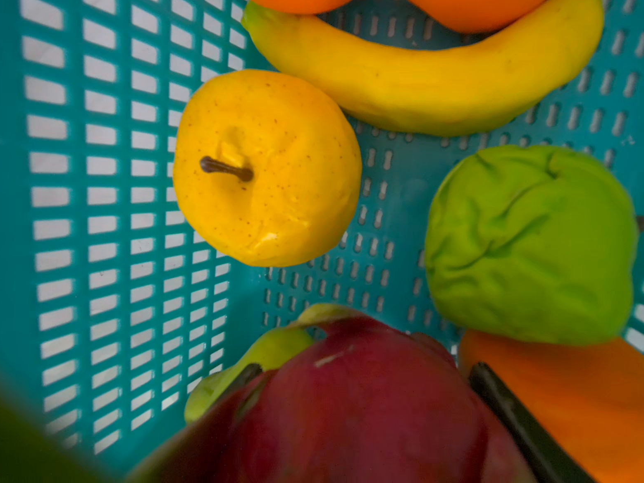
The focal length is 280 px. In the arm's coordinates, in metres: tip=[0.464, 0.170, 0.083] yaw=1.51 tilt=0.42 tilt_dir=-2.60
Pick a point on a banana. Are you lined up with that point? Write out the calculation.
Banana: pixel (427, 85)
Where the gripper would land: (389, 298)
Gap right in the picture ≈ 0.019 m
Gap up in the picture ≈ 0.098 m
Picture right, in the arm's axes = (cos(yaw), sin(yaw)) = (cos(1.51), sin(1.51)) = (0.061, 0.998)
Picture up, in the arm's axes = (-sin(yaw), cos(yaw)) = (-0.998, 0.061)
Move = gap right × picture right + gap up × picture up = 0.019 × (0.061, 0.998) + 0.098 × (-0.998, 0.061) = (-0.097, 0.025) m
Goal = tip + move = (0.464, 0.170) + (-0.097, 0.025) = (0.367, 0.195) m
Length of the move = √((-0.097)² + 0.025²) = 0.100 m
Lined up (within 0.02 m)? 0.100 ≥ 0.02, so no
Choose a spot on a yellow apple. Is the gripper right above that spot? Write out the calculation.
Yellow apple: pixel (268, 167)
Where the gripper would land: (389, 298)
Gap right in the picture ≈ -0.033 m
Gap up in the picture ≈ 0.068 m
Picture right, in the arm's axes = (cos(yaw), sin(yaw)) = (cos(1.51), sin(1.51)) = (0.061, 0.998)
Picture up, in the arm's axes = (-sin(yaw), cos(yaw)) = (-0.998, 0.061)
Move = gap right × picture right + gap up × picture up = -0.033 × (0.061, 0.998) + 0.068 × (-0.998, 0.061) = (-0.070, -0.029) m
Goal = tip + move = (0.464, 0.170) + (-0.070, -0.029) = (0.394, 0.141) m
Length of the move = √((-0.070)² + (-0.029)²) = 0.076 m
Lined up (within 0.02 m)? 0.076 ≥ 0.02, so no
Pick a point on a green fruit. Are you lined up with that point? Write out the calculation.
Green fruit: pixel (530, 244)
Where the gripper would land: (389, 298)
Gap right in the picture ≈ 0.051 m
Gap up in the picture ≈ 0.045 m
Picture right, in the arm's axes = (cos(yaw), sin(yaw)) = (cos(1.51), sin(1.51)) = (0.061, 0.998)
Picture up, in the arm's axes = (-sin(yaw), cos(yaw)) = (-0.998, 0.061)
Move = gap right × picture right + gap up × picture up = 0.051 × (0.061, 0.998) + 0.045 × (-0.998, 0.061) = (-0.042, 0.054) m
Goal = tip + move = (0.464, 0.170) + (-0.042, 0.054) = (0.422, 0.224) m
Length of the move = √((-0.042)² + 0.054²) = 0.068 m
Lined up (within 0.02 m)? 0.068 ≥ 0.02, so no
